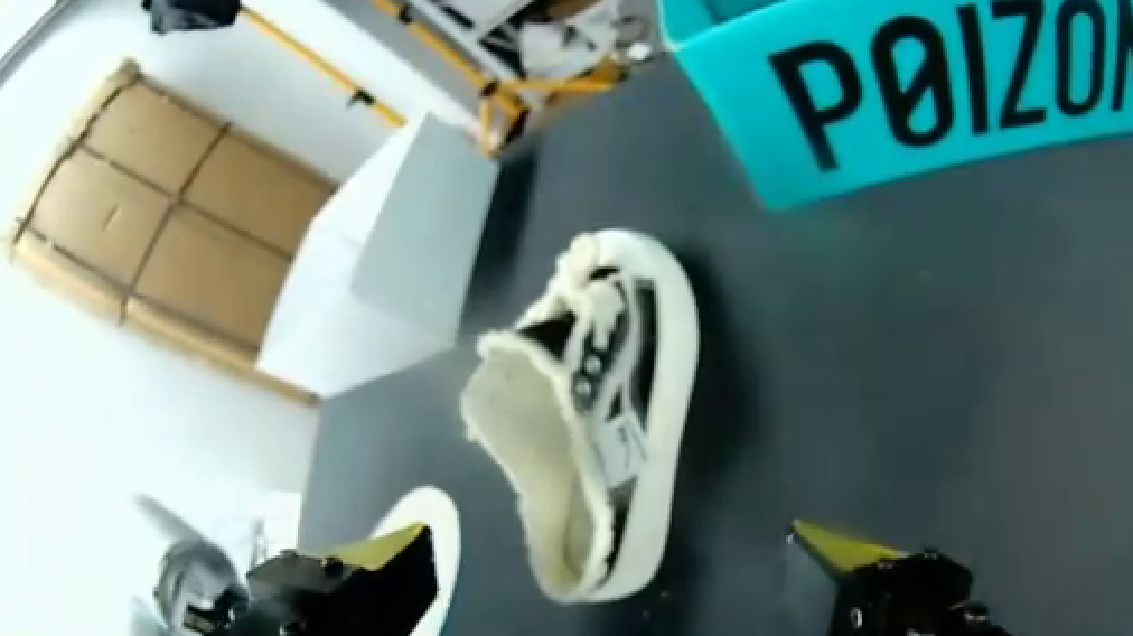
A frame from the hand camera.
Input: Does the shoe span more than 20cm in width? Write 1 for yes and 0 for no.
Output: 0
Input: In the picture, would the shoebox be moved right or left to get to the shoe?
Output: left
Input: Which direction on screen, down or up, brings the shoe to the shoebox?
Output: up
